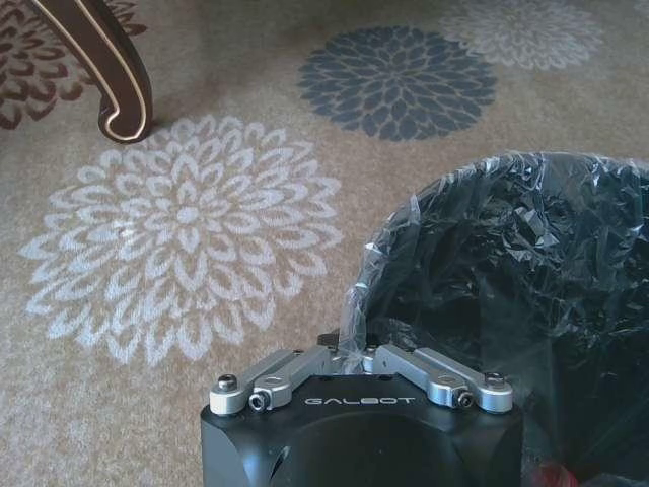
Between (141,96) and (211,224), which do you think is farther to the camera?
(141,96)

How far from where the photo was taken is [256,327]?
0.48 metres

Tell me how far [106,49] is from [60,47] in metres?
0.43

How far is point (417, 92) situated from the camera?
73.5 centimetres

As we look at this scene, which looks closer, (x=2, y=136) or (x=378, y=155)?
(x=378, y=155)

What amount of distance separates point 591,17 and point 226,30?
0.80 m

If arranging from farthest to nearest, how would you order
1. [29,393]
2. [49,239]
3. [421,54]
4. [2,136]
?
[421,54] → [2,136] → [49,239] → [29,393]

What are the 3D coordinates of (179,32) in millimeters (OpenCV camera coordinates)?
(-323, -477, 872)

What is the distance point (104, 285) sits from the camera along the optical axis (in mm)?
518

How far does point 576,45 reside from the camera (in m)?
0.81

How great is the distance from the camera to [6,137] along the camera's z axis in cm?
68.5

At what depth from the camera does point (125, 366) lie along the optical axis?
1.498 feet

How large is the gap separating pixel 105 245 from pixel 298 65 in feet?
1.64

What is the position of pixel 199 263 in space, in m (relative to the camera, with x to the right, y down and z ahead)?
(-0.170, 0.018, 0.535)

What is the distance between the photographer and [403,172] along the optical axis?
0.62 meters

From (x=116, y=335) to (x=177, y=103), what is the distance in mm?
448

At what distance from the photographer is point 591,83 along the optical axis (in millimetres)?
739

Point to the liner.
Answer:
[351,349]

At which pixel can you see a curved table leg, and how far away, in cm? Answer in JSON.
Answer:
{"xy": [101, 71], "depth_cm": 57.2}
